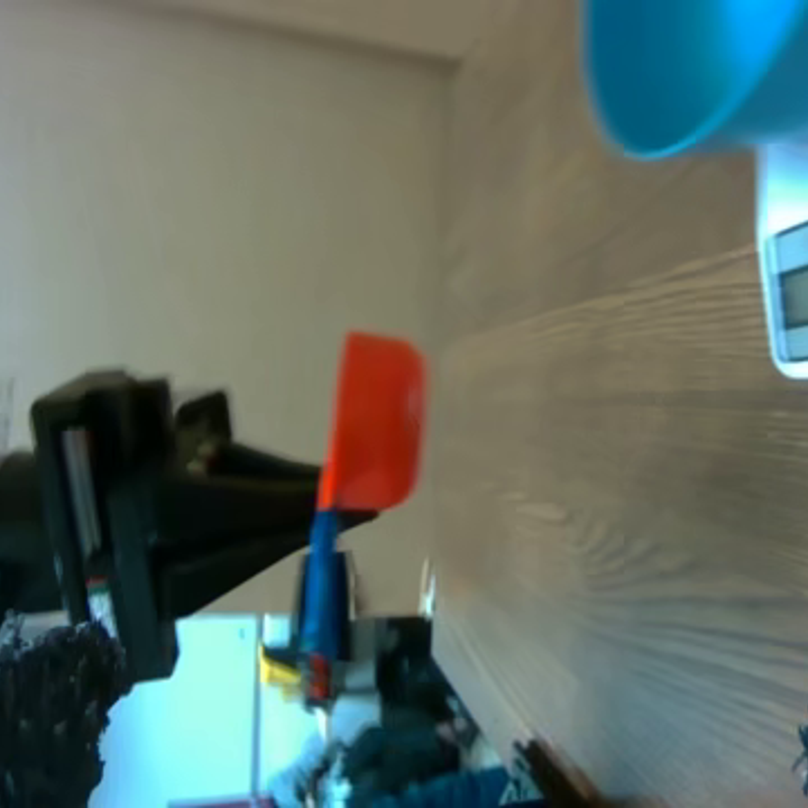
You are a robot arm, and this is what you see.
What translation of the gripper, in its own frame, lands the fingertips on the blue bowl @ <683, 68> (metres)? right 0.087 m; up 0.072 m; forward 0.267 m
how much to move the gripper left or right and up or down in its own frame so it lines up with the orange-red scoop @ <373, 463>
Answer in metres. left 0.034 m; down 0.047 m
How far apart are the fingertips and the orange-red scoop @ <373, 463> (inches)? 5.8 in
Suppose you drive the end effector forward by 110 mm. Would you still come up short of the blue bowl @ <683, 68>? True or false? true
